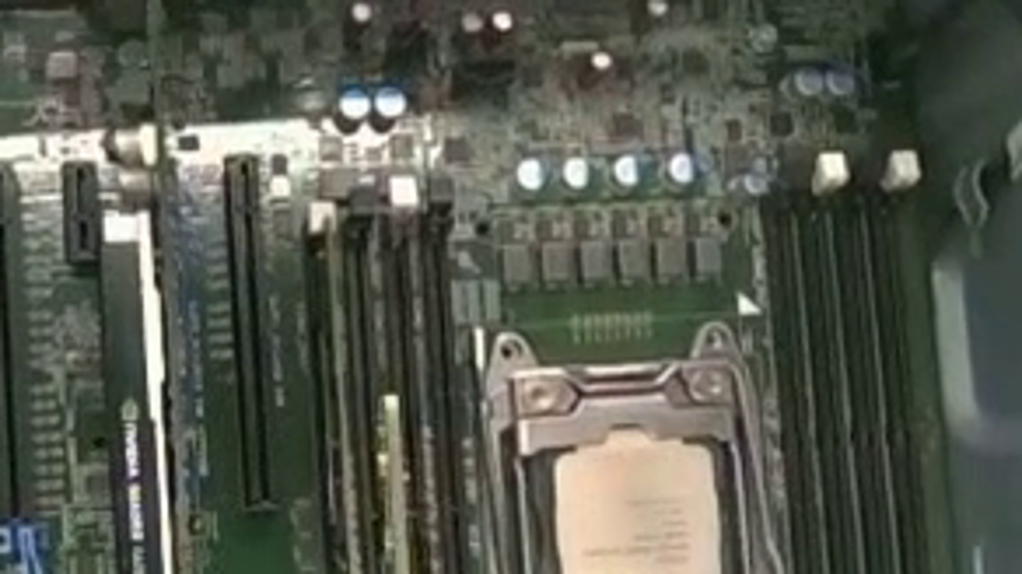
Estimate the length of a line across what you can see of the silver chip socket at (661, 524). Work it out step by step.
Real size: about 7.4 cm
Endpoints: (496, 533), (772, 519)
Apparent size = sqrt((772 - 496)^2 + (533 - 519)^2) = 276 px
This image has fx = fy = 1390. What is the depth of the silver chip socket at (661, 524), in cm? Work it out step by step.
Distance from the camera = focal length * real size / apparent size = 1390 * 7.4 / 276 = 37.3 cm
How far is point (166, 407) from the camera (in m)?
0.286
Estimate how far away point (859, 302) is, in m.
0.374
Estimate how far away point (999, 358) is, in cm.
36.0
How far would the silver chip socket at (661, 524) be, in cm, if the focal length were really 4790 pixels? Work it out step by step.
Distance from the camera = focal length * real size / apparent size = 4790 * 7.4 / 276 = 128.4 cm
